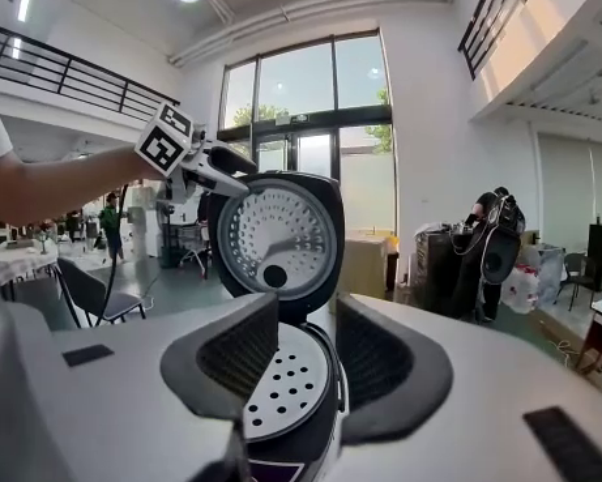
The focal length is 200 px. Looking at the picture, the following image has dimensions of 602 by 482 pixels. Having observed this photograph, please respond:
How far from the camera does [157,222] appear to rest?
3.750 meters

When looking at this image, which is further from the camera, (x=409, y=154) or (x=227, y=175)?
(x=409, y=154)

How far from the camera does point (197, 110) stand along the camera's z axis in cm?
351.2

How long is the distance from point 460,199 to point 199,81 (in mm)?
5758

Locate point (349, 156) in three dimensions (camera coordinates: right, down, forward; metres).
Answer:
(0.795, -1.372, 2.963)

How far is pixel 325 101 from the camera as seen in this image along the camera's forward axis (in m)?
2.896

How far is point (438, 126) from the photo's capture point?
84.46 inches

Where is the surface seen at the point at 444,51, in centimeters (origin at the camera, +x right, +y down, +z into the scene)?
(230.6, -286.9, 176.3)

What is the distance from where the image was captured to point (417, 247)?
219.9cm

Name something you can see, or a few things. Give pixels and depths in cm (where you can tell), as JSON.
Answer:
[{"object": "lid", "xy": [273, 239], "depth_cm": 36.9}, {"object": "inner plate", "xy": [281, 387]}]

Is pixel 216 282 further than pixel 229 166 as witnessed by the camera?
Yes

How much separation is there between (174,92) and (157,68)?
715 mm

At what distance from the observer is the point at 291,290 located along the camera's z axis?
0.379 meters

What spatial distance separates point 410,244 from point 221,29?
5849mm

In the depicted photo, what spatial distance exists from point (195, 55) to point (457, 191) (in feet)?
19.489

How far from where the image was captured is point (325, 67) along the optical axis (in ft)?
9.062

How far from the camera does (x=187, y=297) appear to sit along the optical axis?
236.2cm
